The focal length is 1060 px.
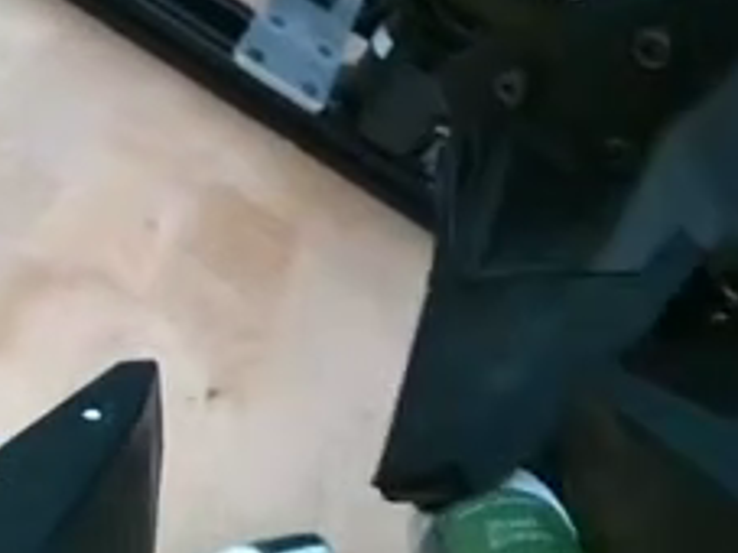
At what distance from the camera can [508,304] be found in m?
0.140

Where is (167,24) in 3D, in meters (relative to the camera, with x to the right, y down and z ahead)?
(-0.097, -0.120, 0.491)

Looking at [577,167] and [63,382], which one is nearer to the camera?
[577,167]

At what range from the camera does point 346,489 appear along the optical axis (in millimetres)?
363

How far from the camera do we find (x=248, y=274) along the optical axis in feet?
1.365

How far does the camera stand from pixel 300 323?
0.414 metres

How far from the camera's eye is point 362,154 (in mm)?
513

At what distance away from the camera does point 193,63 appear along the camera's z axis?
0.496 m

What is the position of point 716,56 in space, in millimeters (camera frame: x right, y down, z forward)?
(44, -28, 139)

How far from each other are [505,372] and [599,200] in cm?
3.0

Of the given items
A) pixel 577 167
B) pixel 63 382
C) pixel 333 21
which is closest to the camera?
pixel 577 167

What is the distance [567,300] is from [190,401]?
0.761ft

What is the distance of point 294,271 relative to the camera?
0.437m

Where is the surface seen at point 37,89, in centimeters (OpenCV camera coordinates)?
(-13.7, -7.7, 42.0)

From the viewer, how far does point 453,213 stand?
16.2 centimetres

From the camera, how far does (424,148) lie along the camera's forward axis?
52.4 cm

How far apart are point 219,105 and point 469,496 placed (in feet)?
1.311

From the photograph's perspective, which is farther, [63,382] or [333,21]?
[333,21]

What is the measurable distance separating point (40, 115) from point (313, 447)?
171 mm

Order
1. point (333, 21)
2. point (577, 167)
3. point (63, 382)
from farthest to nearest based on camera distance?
point (333, 21)
point (63, 382)
point (577, 167)

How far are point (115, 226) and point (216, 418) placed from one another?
89mm

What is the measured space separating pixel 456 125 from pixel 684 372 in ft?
0.170
